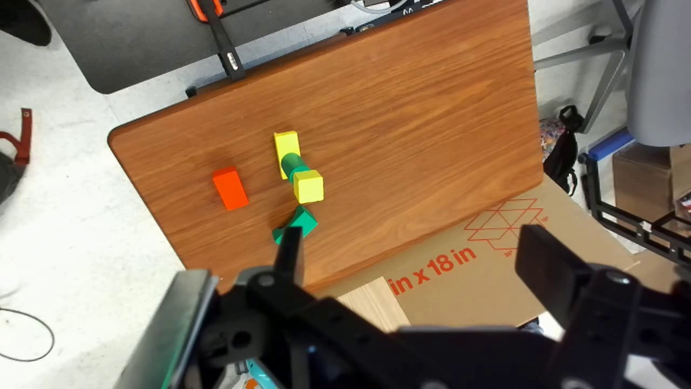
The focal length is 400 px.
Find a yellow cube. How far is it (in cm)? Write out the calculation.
Pixel: (308, 181)
Edge pixels: (306, 171), (310, 202)
Apparent span = sqrt((310 - 306)**2 + (202 - 171)**2) = 31 px
Actual span ~ 3.7 cm
Distance = focal length * actual span / apparent span = 400 * 3.7 / 31 = 47.7 cm
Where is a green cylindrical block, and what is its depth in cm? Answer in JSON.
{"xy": [293, 165], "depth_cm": 50.3}
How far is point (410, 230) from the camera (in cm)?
67.3
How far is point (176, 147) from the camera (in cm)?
50.5
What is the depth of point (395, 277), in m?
0.638
